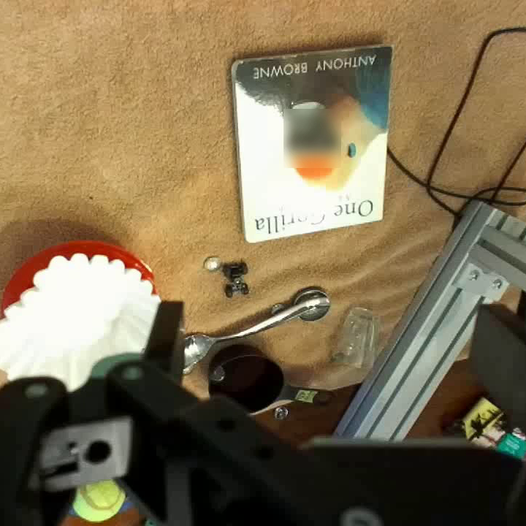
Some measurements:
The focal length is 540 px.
the book_width ... 16.0 cm
